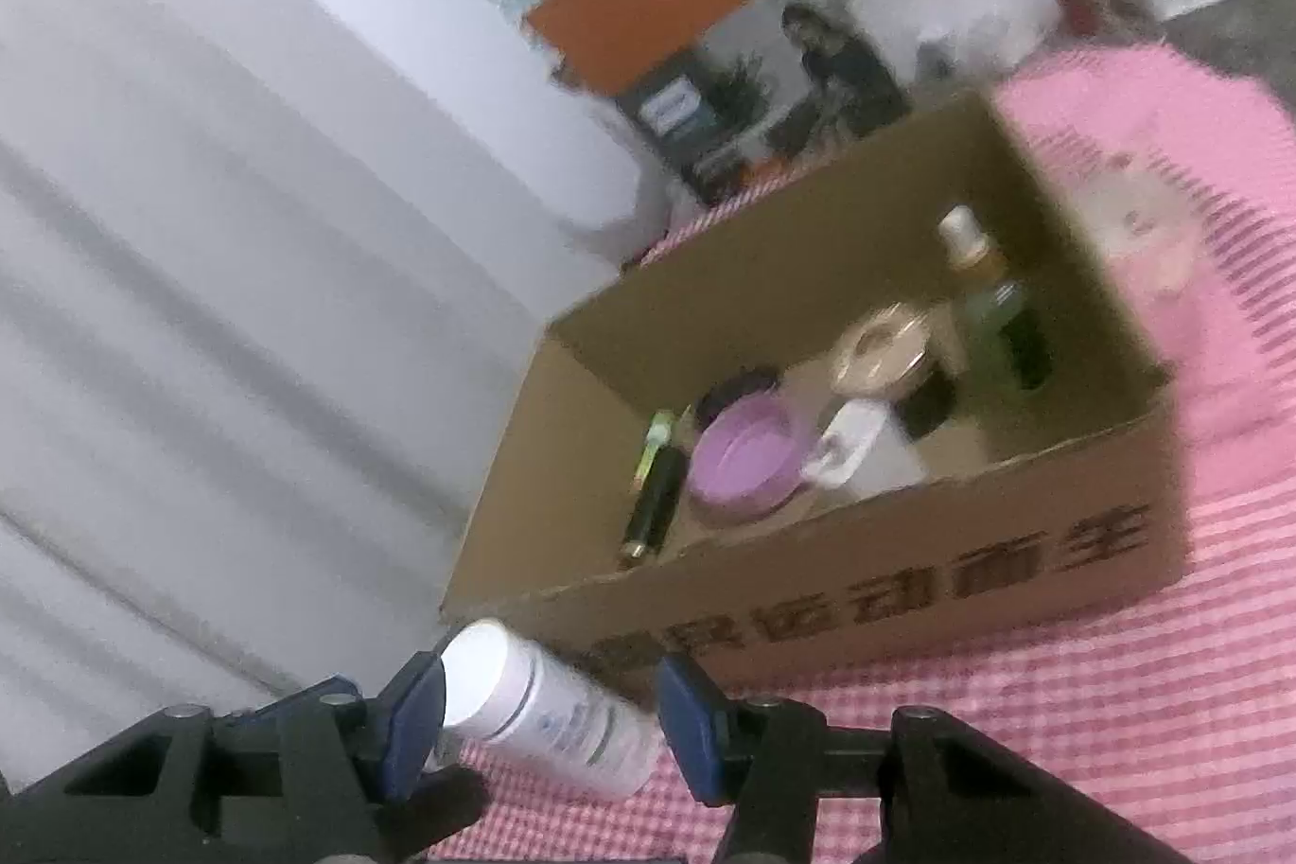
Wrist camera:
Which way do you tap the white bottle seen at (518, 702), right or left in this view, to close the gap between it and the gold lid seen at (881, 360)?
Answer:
right
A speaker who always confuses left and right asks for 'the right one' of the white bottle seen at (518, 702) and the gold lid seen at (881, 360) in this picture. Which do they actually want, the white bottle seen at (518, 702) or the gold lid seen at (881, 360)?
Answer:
the white bottle
